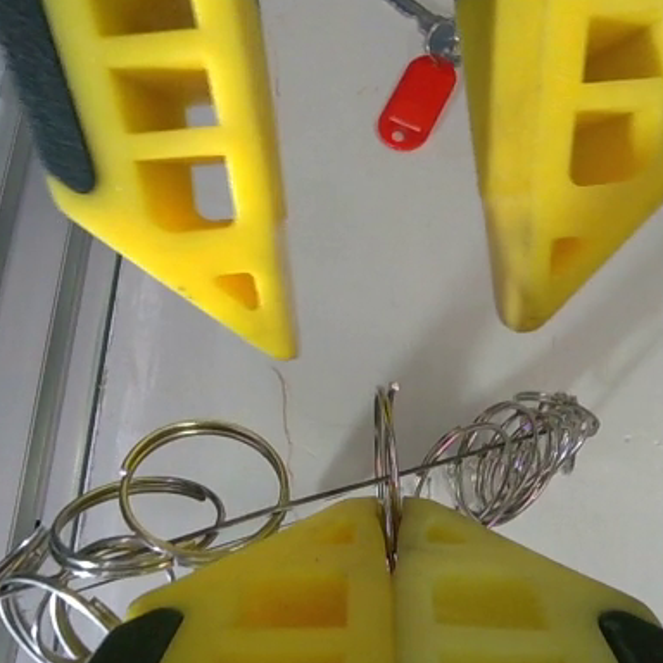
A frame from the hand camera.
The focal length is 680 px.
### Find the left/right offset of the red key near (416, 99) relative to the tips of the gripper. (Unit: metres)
Best guess: 0.011 m to the right.

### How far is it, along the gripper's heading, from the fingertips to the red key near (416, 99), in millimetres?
Still 221 mm.

